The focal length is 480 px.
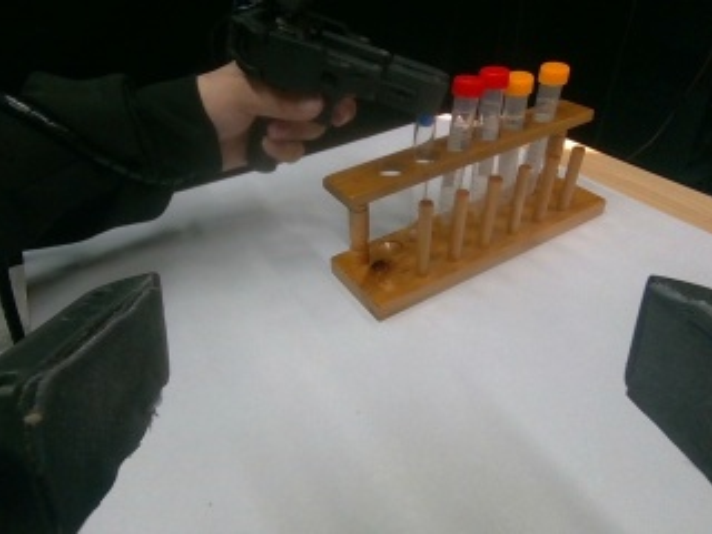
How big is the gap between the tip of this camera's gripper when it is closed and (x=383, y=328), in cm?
22.2

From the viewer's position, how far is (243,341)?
32.7 cm

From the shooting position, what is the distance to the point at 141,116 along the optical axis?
1.079 ft

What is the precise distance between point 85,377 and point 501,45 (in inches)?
61.60

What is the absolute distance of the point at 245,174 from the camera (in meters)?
0.52

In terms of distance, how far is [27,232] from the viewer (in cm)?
32.2

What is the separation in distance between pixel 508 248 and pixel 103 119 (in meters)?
0.30

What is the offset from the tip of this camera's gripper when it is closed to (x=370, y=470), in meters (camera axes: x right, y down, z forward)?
(0.001, 0.098, 0.139)

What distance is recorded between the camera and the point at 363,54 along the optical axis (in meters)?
0.32

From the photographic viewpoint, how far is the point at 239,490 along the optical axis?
0.25 metres

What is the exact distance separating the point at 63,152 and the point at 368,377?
0.25m

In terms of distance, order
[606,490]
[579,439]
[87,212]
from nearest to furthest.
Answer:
[606,490]
[579,439]
[87,212]

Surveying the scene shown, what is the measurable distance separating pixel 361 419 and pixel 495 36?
1.41 meters

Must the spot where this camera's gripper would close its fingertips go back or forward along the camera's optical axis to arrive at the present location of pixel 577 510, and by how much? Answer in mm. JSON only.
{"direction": "forward", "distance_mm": 118}

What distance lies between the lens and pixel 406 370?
0.30m

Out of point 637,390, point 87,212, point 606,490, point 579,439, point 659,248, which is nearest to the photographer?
point 637,390

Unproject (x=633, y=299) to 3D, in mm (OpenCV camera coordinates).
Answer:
(195, 23, 343)

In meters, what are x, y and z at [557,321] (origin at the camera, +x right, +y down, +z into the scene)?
(0.136, 0.037, 0.330)

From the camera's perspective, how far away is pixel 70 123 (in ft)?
1.02

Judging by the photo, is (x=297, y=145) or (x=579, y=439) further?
(x=297, y=145)

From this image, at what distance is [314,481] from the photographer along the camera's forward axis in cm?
24.7

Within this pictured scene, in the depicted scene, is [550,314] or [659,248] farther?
[659,248]

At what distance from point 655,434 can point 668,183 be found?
0.34 meters

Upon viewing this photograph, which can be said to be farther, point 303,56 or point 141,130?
point 141,130

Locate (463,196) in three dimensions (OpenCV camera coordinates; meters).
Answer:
(0.073, -0.047, 0.328)

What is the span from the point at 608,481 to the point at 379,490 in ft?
0.38

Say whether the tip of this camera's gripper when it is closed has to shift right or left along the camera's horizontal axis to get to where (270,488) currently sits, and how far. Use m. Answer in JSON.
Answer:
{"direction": "left", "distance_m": 0.050}
